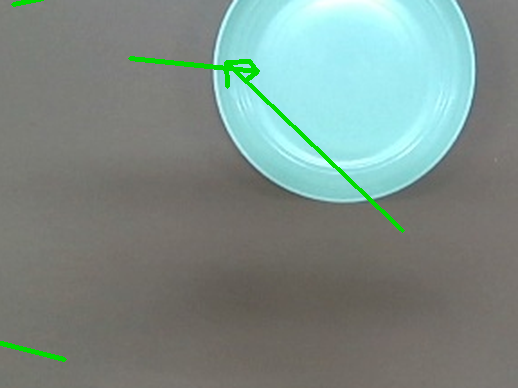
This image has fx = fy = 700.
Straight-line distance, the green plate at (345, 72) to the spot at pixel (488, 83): 0.114 meters.
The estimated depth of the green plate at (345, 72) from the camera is 0.540 meters.
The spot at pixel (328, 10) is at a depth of 0.529 meters.
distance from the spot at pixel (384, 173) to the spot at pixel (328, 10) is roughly 0.134 meters
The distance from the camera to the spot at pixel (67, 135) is 0.577 meters.
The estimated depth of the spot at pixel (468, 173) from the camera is 0.559 meters.
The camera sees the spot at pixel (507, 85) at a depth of 0.538 meters.
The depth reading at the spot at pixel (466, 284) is 0.584 meters.
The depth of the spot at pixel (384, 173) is 0.546 meters.
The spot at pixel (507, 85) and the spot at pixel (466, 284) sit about 0.173 meters from each other.
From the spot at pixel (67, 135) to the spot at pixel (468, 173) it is 0.325 meters.
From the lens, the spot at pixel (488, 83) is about 0.539 meters away.
